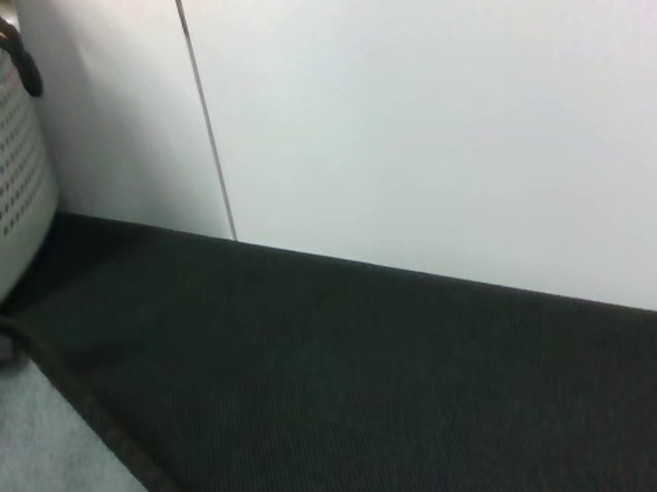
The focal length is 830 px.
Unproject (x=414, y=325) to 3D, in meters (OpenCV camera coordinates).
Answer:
(0.040, 0.037, 0.385)

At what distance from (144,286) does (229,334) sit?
81mm

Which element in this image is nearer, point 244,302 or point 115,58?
point 244,302

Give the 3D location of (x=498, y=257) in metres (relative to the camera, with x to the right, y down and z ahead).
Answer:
(0.092, 0.006, 0.447)

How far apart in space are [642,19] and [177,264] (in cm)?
27.3

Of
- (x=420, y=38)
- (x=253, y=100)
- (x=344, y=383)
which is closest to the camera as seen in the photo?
(x=344, y=383)

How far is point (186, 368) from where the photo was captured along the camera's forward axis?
37.5 cm

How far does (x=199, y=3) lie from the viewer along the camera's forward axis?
1.557 ft

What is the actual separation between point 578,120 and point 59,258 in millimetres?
308

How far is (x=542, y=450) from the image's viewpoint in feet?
0.976

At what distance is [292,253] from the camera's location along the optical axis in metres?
0.471

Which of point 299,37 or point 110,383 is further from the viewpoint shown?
point 299,37

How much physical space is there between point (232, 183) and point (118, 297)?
11.5cm

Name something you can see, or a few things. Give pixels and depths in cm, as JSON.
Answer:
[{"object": "white wall", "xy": [466, 105], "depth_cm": 41.7}, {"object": "tablecloth", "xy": [438, 420], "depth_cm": 32.0}, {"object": "towel", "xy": [2, 489], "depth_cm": 31.3}]

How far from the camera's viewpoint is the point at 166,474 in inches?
12.19

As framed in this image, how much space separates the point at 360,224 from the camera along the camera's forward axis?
19.17 inches

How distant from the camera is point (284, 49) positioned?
1.503 feet

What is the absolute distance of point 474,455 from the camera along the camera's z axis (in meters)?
0.299
